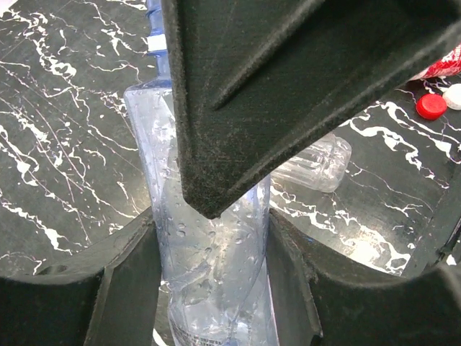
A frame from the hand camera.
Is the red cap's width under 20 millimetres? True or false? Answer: false
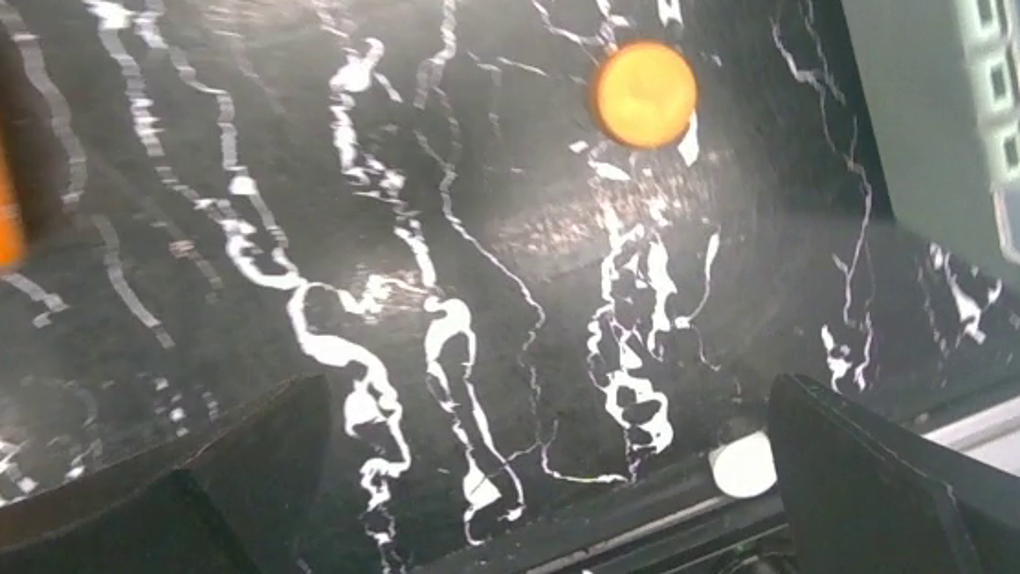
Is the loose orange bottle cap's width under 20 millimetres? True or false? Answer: false
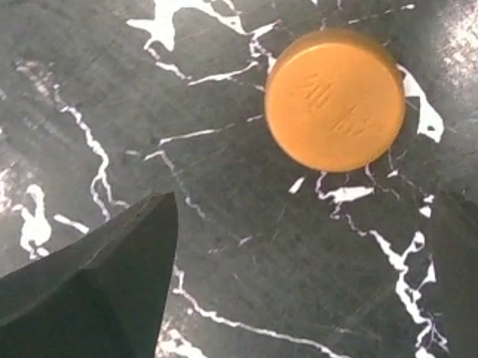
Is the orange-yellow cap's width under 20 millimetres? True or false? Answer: false
